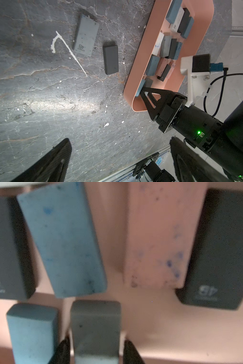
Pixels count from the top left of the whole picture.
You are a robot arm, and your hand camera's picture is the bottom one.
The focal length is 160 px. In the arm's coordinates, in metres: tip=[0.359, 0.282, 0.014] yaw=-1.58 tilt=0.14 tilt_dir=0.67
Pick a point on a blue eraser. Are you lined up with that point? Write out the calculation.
Blue eraser: pixel (32, 341)
Going straight down, the gripper lands at: (99, 348)
Gap right in the image ≈ -0.035 m
Gap up in the image ≈ 0.012 m
Image right, in the arm's axes = (cos(yaw), sin(yaw)) = (cos(-1.58), sin(-1.58)) = (-0.009, -1.000)
Image up, in the arm's axes = (-sin(yaw), cos(yaw)) = (1.000, -0.009)
Move = gap right × image right + gap up × image up = -0.035 × (-0.009, -1.000) + 0.012 × (1.000, -0.009) = (0.012, 0.035) m
New position = tip + move = (0.359, 0.282) + (0.012, 0.035) = (0.371, 0.317) m
Length of the move = √(0.012² + 0.035²) = 0.037 m
Lined up (within 0.02 m)? 0.037 ≥ 0.02, so no
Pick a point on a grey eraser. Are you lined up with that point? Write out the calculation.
Grey eraser: pixel (95, 336)
Going straight down, the gripper lands at: (99, 348)
Gap right in the image ≈ -0.001 m
Gap up in the image ≈ 0.017 m
Image right, in the arm's axes = (cos(yaw), sin(yaw)) = (cos(-1.58), sin(-1.58)) = (-0.009, -1.000)
Image up, in the arm's axes = (-sin(yaw), cos(yaw)) = (1.000, -0.009)
Move = gap right × image right + gap up × image up = -0.001 × (-0.009, -1.000) + 0.017 × (1.000, -0.009) = (0.017, 0.001) m
New position = tip + move = (0.359, 0.282) + (0.017, 0.001) = (0.376, 0.283) m
Length of the move = √(0.017² + 0.001²) = 0.017 m
Lined up (within 0.02 m)? 0.017 < 0.02, so yes
